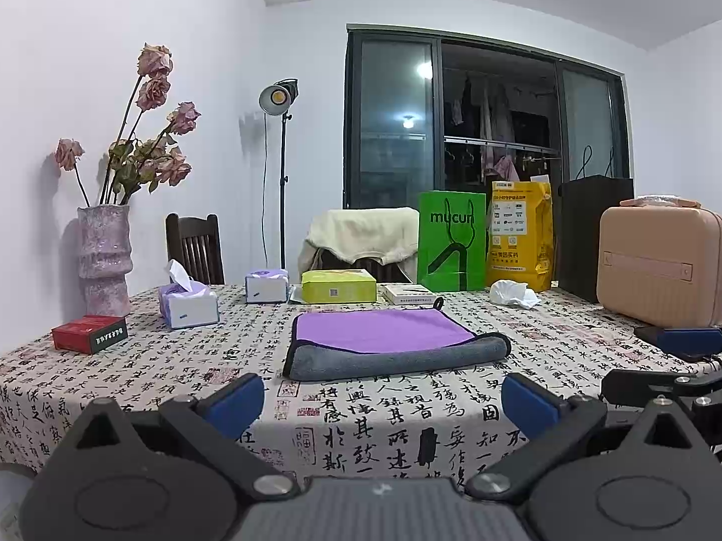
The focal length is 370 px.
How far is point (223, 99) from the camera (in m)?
1.539
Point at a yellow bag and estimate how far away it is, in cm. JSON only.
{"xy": [523, 241], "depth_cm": 96.2}
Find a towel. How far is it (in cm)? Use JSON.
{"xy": [381, 234], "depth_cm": 179.1}
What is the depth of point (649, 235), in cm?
57.4
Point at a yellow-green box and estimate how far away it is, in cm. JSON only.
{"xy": [323, 286], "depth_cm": 82.1}
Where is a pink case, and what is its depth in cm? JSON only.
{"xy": [664, 259], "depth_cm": 54.0}
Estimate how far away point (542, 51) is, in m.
2.298
